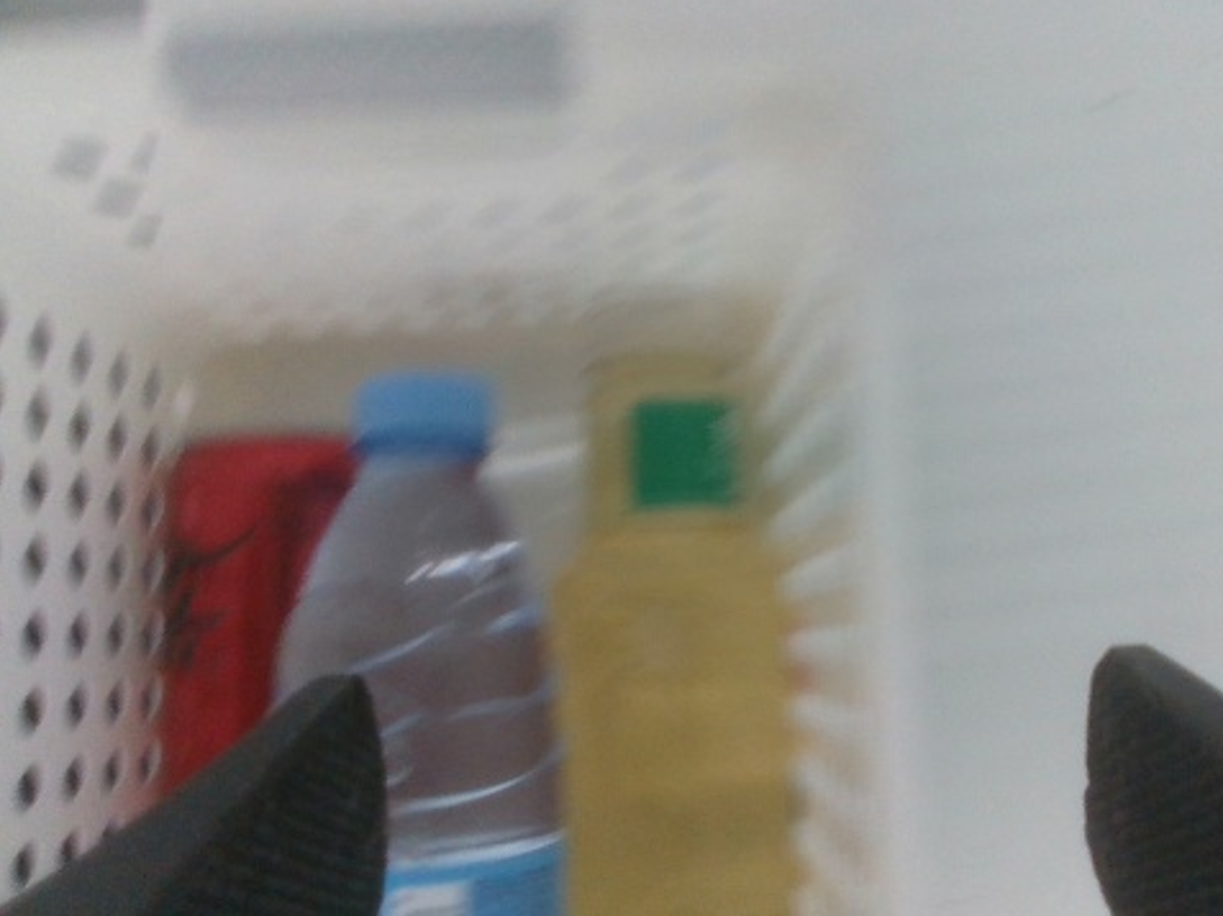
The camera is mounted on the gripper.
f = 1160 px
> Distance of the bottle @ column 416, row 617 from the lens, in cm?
23.0cm
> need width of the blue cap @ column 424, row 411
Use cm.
1.6cm
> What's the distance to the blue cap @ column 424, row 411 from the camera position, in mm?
246mm
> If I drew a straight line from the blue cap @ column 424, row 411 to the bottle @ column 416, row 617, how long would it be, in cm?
4.4cm
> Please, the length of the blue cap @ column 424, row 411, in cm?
2.8cm
